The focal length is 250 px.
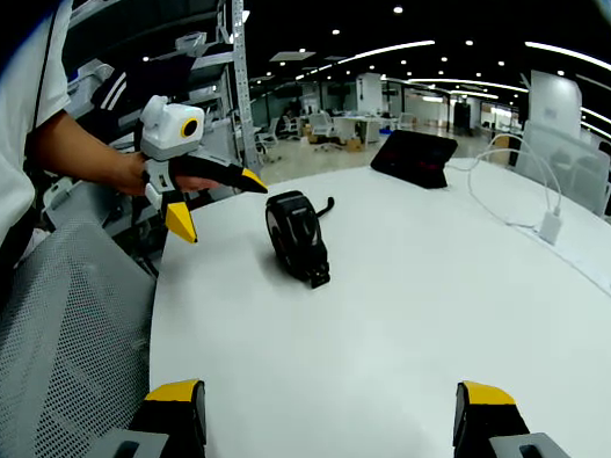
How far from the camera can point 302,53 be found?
4.426 m

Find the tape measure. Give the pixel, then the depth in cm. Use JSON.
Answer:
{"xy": [299, 234], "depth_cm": 25.4}

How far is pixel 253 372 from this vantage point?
6.78 inches

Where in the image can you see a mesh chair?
[63,328]

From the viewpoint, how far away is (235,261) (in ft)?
1.064

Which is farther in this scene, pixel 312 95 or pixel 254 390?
pixel 312 95

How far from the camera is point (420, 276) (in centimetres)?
25.1

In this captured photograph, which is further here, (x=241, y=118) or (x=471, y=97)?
(x=471, y=97)

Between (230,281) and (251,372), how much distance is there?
0.134 metres

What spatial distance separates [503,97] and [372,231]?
6.518 metres

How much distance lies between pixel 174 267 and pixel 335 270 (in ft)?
0.802

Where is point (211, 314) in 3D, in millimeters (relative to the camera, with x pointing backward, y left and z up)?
(-239, 103, -88)

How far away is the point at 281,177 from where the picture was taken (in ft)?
10.452

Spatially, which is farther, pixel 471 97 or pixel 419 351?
pixel 471 97

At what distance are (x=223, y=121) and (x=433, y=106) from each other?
5.385 metres

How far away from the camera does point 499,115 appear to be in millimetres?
3922

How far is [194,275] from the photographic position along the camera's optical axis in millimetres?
309

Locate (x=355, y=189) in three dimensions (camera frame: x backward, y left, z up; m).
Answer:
(-0.517, -0.105, 0.086)

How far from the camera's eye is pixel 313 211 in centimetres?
26.2
